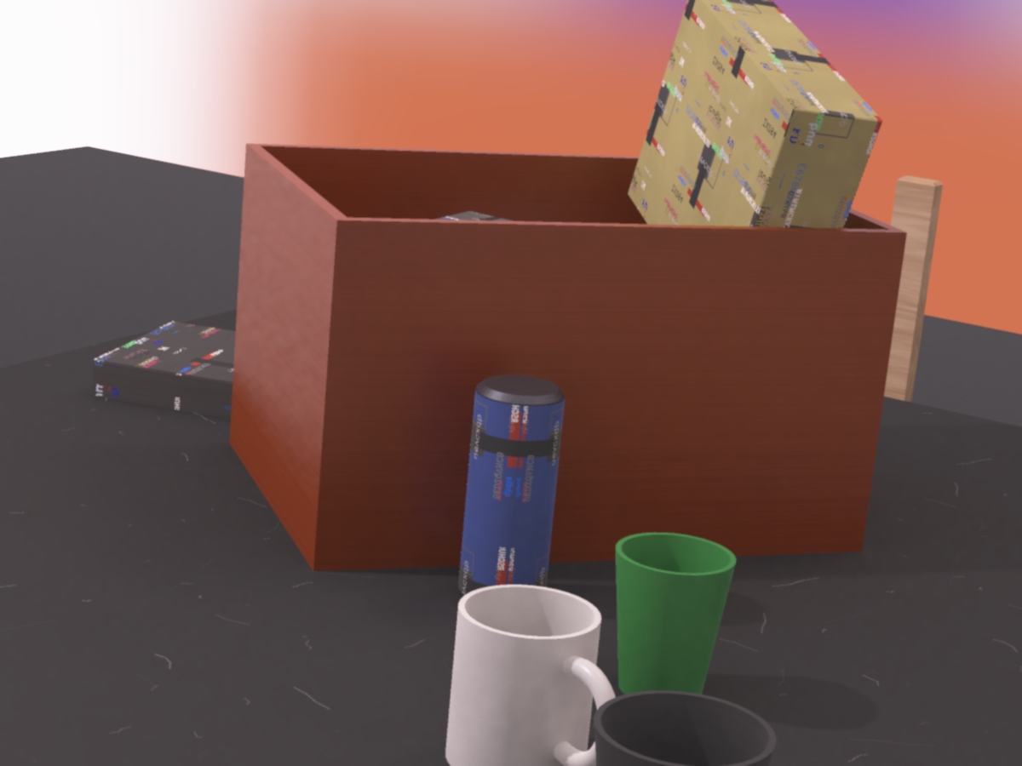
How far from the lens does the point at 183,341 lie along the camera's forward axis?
1.671 metres

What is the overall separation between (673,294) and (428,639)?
27.7 cm

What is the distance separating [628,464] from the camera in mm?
1332

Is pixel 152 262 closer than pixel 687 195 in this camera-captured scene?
No

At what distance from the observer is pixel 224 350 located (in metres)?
1.656

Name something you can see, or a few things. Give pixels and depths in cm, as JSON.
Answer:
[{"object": "can", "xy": [511, 483], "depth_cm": 122.1}, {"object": "box", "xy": [751, 126], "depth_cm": 133.8}]

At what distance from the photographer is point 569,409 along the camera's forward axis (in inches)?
51.48

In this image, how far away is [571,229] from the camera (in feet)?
4.180

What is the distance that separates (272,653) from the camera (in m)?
1.155

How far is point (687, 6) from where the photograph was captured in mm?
1447

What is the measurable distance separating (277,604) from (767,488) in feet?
1.130

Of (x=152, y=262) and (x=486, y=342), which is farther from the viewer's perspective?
(x=152, y=262)

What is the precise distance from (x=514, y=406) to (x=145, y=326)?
396.0 cm

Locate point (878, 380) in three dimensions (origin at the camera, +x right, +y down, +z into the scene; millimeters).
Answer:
(242, -2, 1375)

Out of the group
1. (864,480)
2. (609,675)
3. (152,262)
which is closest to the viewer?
(609,675)

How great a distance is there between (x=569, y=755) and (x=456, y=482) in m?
0.316

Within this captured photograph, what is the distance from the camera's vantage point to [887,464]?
1613 mm

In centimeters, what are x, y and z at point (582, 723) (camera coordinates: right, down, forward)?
(3.6, 16.8, 102.9)
